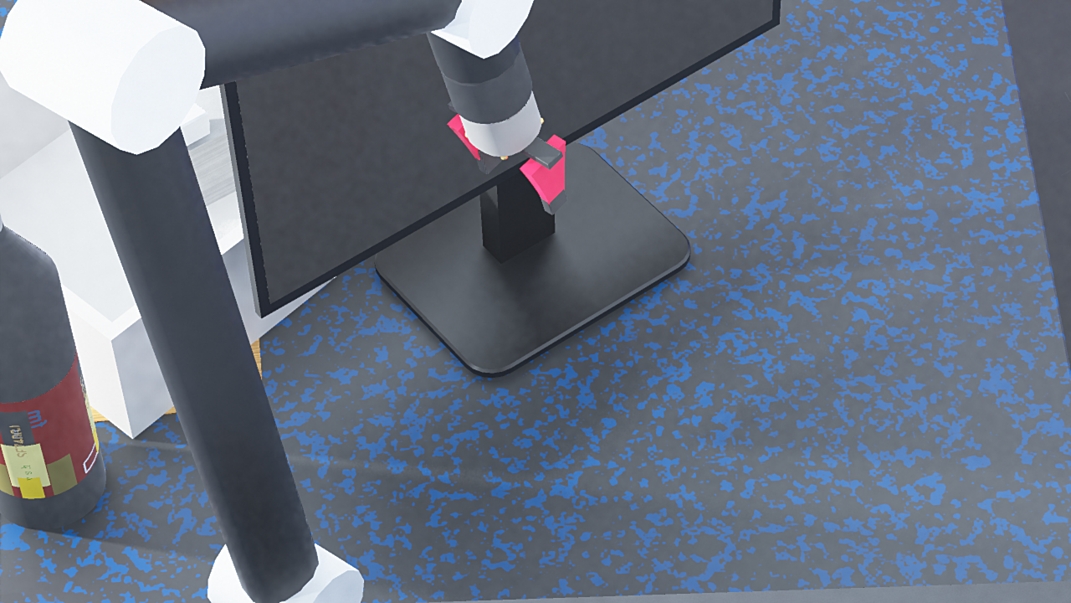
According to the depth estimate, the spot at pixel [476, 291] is 2.3 m from the camera.
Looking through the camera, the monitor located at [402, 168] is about 2.1 m away.
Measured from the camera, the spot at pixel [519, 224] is 2.3 m away.
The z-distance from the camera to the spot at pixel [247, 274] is 2.2 m.
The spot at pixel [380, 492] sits 2.2 m from the camera.
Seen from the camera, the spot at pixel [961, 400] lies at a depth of 2.2 m.
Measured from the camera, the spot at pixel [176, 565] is 2.1 m away.
